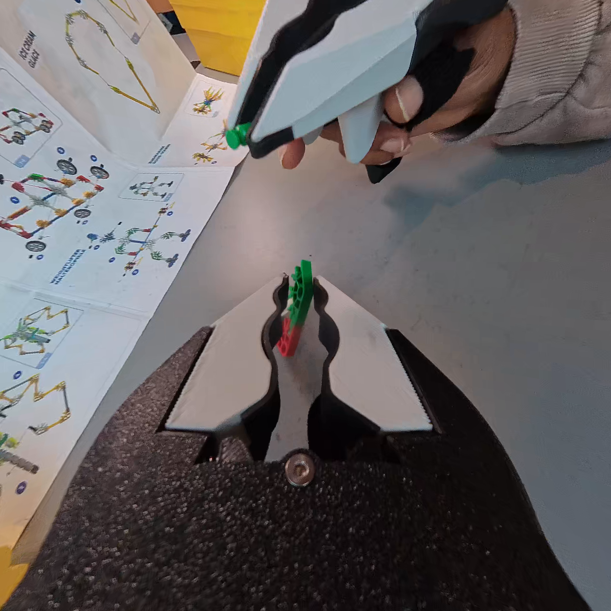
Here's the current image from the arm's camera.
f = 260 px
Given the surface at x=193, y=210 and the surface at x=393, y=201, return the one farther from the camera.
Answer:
the surface at x=193, y=210
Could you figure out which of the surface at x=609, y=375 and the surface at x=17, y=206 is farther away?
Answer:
the surface at x=17, y=206
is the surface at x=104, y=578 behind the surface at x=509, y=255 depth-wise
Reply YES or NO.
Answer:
NO
